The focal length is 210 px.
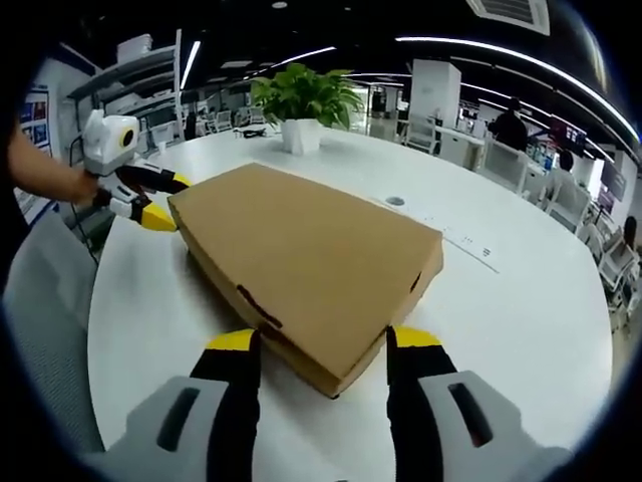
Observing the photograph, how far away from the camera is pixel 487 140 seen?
1.221 metres

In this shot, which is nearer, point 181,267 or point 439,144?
point 181,267

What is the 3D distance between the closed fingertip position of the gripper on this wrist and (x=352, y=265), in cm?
3.9

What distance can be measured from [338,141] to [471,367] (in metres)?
0.964

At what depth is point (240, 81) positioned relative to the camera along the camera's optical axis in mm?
5277

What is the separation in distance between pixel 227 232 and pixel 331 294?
0.103m

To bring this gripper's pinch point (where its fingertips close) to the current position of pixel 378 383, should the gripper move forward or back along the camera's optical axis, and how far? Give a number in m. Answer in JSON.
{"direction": "forward", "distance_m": 0.022}

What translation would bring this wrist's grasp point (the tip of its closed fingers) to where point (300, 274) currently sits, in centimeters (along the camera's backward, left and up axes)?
(0.0, 2.5, 3.3)

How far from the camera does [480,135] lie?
3.493 m

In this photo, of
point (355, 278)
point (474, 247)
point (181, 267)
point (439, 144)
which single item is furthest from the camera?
point (439, 144)

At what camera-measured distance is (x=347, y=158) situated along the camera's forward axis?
0.667m

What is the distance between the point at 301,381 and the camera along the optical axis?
0.501ft

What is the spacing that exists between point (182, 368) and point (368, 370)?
0.181m

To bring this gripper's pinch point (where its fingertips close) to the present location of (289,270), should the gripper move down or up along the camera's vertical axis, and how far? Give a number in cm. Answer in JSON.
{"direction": "up", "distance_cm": 3.5}

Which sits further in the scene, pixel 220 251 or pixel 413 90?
pixel 413 90

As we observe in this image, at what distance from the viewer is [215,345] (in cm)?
8.3

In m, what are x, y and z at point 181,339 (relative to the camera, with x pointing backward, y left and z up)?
(-0.170, 0.151, -0.110)

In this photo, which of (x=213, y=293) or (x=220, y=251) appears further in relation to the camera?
(x=213, y=293)

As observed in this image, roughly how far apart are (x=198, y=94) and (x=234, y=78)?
1306mm

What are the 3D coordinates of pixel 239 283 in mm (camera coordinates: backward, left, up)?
(-122, 51, -28)

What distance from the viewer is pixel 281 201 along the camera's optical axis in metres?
0.203

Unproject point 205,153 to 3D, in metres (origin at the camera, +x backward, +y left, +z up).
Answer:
(-0.841, 0.558, 0.402)

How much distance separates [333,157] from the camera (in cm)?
67.3

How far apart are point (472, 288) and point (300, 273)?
245 mm

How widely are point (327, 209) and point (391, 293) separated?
0.328 feet

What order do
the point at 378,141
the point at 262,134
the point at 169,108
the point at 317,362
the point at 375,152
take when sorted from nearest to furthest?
1. the point at 317,362
2. the point at 375,152
3. the point at 378,141
4. the point at 262,134
5. the point at 169,108

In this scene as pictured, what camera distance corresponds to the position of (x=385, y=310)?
0.106 meters
